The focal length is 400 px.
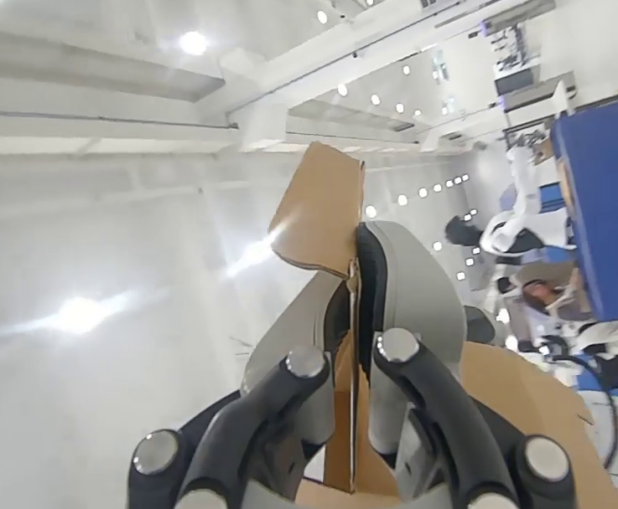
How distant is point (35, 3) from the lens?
3704 millimetres

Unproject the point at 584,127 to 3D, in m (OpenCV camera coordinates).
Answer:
(0.780, -0.355, 1.052)

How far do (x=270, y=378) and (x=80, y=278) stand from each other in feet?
15.370

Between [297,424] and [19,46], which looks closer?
[297,424]

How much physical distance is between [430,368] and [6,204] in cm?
488.0

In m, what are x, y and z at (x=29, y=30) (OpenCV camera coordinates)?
(-2.499, -2.019, 3.647)

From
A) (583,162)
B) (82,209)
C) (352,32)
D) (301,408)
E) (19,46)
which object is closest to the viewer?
(301,408)

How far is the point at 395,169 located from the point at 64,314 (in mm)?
5931

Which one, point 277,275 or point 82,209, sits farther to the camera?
point 277,275

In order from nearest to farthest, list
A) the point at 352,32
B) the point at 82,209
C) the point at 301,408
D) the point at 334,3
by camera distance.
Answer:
the point at 301,408
the point at 82,209
the point at 352,32
the point at 334,3

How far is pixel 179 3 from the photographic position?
4.896m

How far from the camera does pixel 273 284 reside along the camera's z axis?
213.70 inches

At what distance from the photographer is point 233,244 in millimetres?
5271

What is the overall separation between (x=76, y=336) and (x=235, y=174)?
9.200ft

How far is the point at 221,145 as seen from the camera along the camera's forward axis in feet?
16.980

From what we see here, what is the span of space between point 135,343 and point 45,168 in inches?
80.80

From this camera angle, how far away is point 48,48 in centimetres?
386.9

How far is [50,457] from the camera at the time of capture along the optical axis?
3598mm

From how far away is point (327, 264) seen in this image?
116mm

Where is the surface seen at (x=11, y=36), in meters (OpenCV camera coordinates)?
(-2.626, -1.935, 3.588)

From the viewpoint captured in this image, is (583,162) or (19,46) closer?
(583,162)

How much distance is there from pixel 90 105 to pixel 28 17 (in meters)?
0.960

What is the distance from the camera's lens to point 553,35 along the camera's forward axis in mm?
5380
